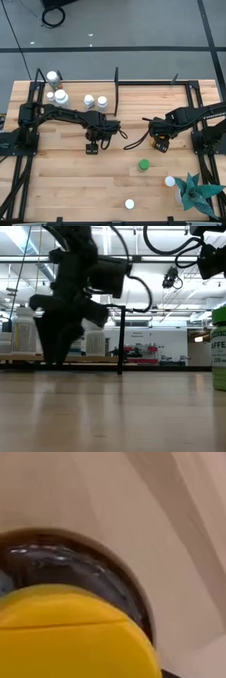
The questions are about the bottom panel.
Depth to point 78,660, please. Approx. 7.7 cm.
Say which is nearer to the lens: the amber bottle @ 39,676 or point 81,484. The amber bottle @ 39,676.
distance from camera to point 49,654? Approx. 7.5 cm.
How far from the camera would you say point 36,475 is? Approx. 20.5 cm.
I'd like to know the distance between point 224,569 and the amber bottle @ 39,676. Approx. 18.4 cm.
